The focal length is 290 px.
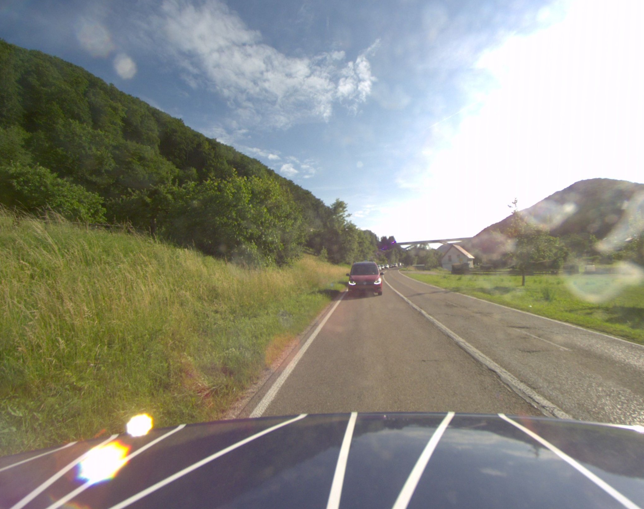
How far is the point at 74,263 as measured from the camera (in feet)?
27.2

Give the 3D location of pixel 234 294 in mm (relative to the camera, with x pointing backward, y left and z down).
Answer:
(-9628, 2762, 1296)

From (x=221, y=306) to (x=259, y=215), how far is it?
11.2m

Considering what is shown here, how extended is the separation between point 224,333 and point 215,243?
10.4 meters

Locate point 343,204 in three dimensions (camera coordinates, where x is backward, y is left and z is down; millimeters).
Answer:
(-57120, -4643, -9790)

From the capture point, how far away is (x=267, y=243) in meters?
18.2

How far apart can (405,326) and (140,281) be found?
7.39m

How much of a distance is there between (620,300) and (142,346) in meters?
20.1

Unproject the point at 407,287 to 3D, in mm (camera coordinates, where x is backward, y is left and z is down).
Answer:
(-19338, -6093, 2300)

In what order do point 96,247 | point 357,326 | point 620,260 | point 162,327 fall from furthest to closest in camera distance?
point 620,260
point 96,247
point 357,326
point 162,327

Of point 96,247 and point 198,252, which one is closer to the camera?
point 96,247

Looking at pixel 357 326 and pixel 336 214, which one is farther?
pixel 336 214

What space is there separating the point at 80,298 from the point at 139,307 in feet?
5.70

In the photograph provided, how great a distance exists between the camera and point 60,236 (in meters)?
8.31

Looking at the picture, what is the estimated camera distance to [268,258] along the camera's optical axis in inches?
720

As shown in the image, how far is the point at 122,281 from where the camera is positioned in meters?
8.28

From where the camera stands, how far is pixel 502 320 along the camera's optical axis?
7353 millimetres

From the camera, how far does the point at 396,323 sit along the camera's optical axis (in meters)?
7.87

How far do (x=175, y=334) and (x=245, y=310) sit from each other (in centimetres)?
293

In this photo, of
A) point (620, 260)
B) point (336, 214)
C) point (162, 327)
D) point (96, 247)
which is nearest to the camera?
point (162, 327)

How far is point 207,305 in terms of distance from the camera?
28.6 ft

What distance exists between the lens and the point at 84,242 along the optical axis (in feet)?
32.8

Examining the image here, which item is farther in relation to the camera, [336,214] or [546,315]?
[336,214]
